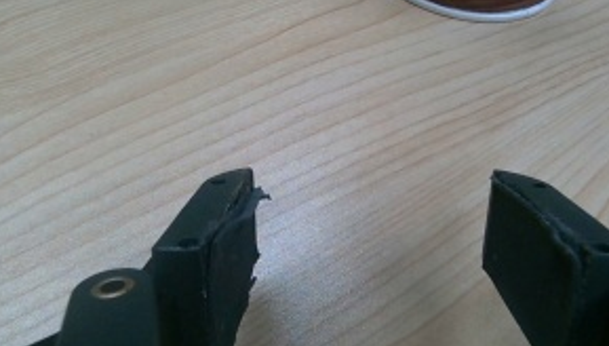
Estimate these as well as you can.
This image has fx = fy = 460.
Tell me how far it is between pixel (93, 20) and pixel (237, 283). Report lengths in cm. Approx. 13.9 cm.
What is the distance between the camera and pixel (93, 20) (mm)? Approx. 176 mm.
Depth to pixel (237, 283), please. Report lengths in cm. Approx. 8.2 cm.
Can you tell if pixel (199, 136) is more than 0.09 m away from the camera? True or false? True.
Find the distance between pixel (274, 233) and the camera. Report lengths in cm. Approx. 12.6 cm.
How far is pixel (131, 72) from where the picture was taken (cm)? Approx. 16.0 cm.
